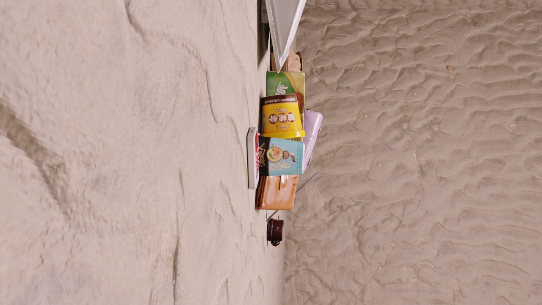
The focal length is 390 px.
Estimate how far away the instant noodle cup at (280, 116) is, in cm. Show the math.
Edge pixels: (283, 94), (283, 138)
Real span across the line of sight ≈ 11.7 cm
Span in pixels = 138 - 94 = 44 px
Depth = focal length × real span / span in pixels = 390 × 11.7 / 44 = 103.7 cm
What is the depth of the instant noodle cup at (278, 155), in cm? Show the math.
Edge pixels: (258, 155), (303, 155)
Real span across the line of sight ≈ 10.9 cm
Span in pixels = 303 - 258 = 45 px
Depth = focal length × real span / span in pixels = 390 × 10.9 / 45 = 94.5 cm
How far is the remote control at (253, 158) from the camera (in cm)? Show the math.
Edge pixels: (252, 126), (253, 189)
Real span across the line of sight ≈ 13.7 cm
Span in pixels = √((253 - 252)² + (189 - 126)²) = 63 px
Depth = focal length × real span / span in pixels = 390 × 13.7 / 63 = 84.8 cm
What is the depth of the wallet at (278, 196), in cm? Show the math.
Edge pixels: (256, 191), (295, 191)
Real span across the line of sight ≈ 10.5 cm
Span in pixels = 295 - 256 = 39 px
Depth = focal length × real span / span in pixels = 390 × 10.5 / 39 = 105.0 cm
